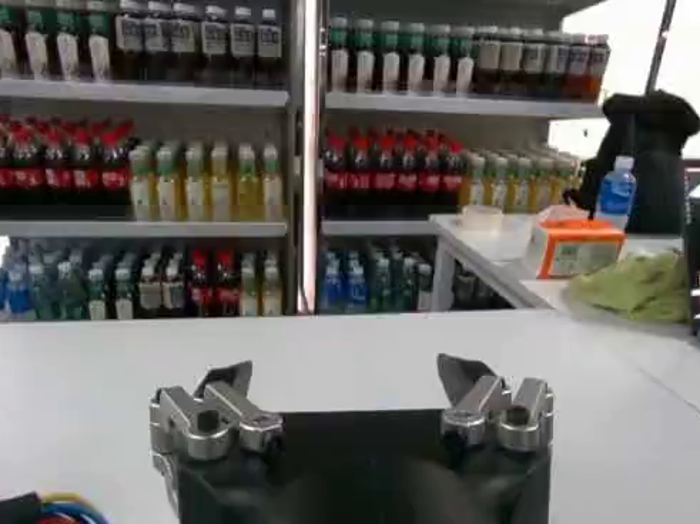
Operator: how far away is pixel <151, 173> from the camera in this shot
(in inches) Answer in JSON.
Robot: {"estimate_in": 50.5}
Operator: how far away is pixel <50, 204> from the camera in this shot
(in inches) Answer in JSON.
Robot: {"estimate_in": 49.6}
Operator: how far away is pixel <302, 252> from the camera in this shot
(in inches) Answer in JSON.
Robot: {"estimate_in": 51.1}
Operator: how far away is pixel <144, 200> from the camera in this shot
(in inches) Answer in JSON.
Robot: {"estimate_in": 50.4}
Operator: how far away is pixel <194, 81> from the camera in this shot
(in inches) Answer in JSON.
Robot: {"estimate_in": 49.6}
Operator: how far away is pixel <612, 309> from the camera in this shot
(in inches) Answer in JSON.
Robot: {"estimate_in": 29.2}
